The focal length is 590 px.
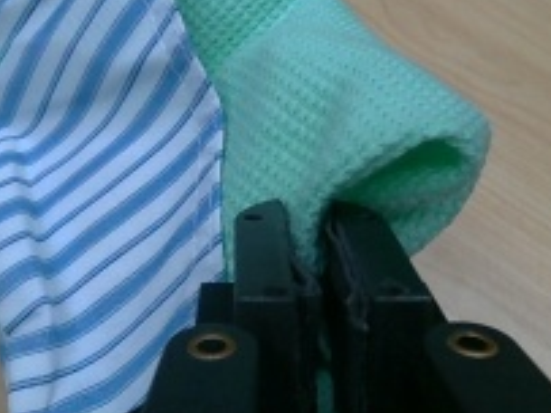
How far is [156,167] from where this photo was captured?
14.2 centimetres

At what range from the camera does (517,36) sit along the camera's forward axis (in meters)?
0.274

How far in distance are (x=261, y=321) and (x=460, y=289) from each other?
0.153 meters

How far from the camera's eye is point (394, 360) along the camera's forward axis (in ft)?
0.244

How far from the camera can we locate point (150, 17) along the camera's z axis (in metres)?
0.124

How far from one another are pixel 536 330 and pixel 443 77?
0.115 m

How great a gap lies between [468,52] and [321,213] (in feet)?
0.658

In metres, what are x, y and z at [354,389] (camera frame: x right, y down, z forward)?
(0.010, 0.024, 0.078)

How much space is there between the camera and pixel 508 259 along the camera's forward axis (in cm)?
21.8

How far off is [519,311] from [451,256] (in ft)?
0.096

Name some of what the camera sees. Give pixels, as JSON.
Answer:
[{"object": "striped panel", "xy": [74, 156]}]

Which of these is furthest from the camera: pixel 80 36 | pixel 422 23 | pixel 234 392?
pixel 422 23

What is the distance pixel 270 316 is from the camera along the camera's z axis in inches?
2.94

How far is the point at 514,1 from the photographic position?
11.23 inches

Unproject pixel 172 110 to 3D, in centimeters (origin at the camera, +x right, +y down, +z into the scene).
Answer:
(-2.4, -2.3, 13.9)

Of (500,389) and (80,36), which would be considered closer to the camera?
(500,389)

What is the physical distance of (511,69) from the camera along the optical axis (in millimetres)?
264

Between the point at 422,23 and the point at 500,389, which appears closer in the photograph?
the point at 500,389
